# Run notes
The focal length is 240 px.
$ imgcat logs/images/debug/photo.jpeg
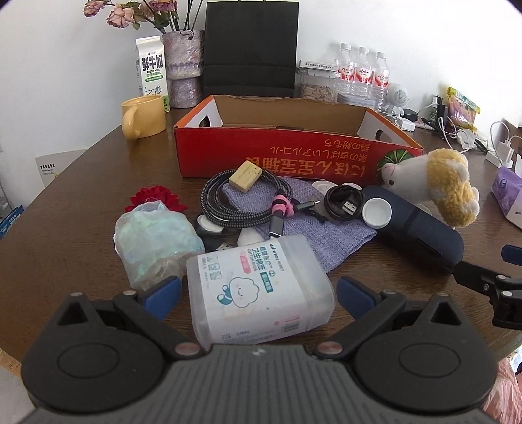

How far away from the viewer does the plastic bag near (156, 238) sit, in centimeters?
15.3 centimeters.

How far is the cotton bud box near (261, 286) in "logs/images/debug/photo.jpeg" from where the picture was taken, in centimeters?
13.6 centimeters.

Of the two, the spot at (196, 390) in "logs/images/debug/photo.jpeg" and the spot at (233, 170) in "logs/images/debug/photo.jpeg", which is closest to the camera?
The spot at (196, 390) in "logs/images/debug/photo.jpeg".

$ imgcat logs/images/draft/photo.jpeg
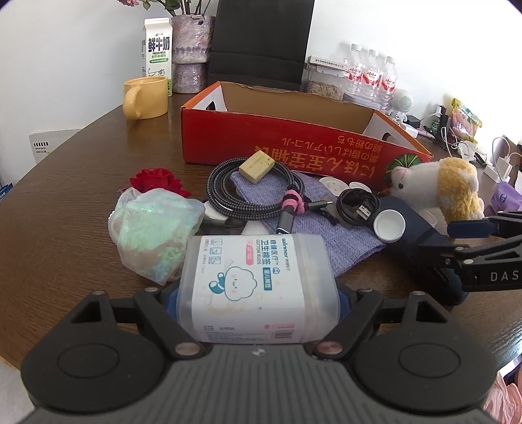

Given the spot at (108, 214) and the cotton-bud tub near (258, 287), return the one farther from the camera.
The spot at (108, 214).

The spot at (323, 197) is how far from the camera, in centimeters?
23.0 centimeters.

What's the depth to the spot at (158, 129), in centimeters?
37.8 centimeters.

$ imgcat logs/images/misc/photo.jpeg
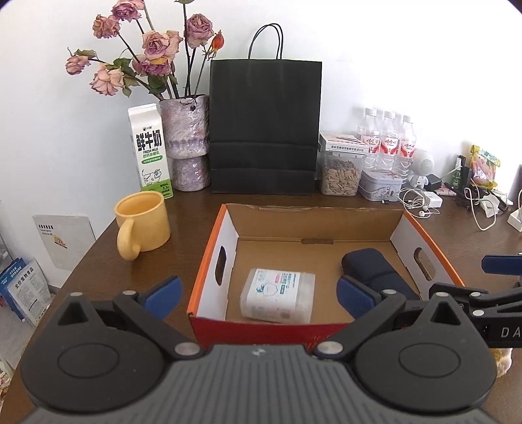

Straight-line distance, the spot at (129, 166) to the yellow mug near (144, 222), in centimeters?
42.6 centimeters.

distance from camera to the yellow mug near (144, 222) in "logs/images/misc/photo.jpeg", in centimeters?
36.8 centimeters.

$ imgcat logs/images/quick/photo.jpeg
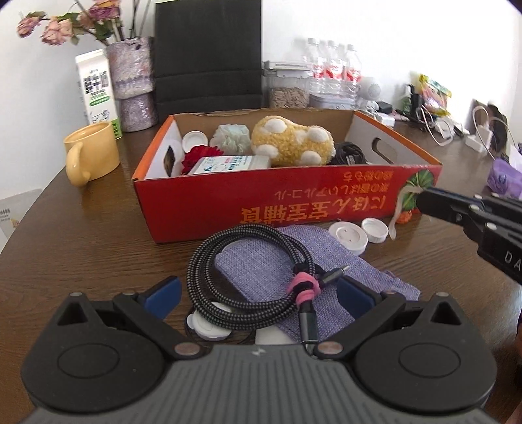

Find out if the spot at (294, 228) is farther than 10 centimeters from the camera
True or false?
True.

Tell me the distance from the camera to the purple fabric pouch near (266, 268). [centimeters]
17.8 centimeters.

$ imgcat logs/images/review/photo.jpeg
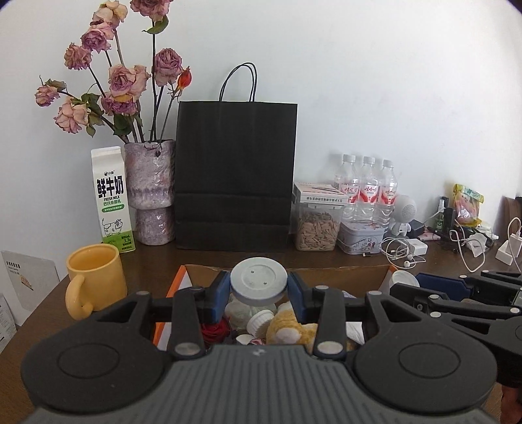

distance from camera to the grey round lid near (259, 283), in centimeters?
14.4 centimeters.

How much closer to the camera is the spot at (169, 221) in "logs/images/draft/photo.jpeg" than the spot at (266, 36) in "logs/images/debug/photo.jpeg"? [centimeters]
37.8 centimeters.

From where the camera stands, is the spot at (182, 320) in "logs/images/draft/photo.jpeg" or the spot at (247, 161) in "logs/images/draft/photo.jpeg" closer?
The spot at (182, 320) in "logs/images/draft/photo.jpeg".

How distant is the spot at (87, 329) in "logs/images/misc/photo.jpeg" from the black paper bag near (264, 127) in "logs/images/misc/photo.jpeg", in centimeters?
53.3 centimeters.

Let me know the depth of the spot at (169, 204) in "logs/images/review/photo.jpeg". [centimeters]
51.8 centimeters.

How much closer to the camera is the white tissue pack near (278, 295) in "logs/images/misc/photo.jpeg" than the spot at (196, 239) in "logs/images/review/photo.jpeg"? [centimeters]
27.0 centimeters.

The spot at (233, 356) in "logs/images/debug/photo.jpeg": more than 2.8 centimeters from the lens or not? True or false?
True.

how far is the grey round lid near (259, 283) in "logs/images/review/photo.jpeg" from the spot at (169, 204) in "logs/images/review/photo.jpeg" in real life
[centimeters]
42.9 centimeters.

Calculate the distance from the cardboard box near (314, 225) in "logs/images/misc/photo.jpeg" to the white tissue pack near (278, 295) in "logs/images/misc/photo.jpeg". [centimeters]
17.8 centimeters.

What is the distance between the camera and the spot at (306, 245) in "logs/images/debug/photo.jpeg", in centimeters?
16.1 centimeters.

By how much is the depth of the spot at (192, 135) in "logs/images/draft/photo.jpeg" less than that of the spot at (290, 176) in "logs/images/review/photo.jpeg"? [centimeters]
23.8 centimeters.

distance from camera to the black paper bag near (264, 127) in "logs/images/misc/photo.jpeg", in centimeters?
52.8 centimeters.

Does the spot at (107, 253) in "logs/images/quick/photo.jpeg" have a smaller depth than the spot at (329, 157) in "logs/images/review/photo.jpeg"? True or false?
True.

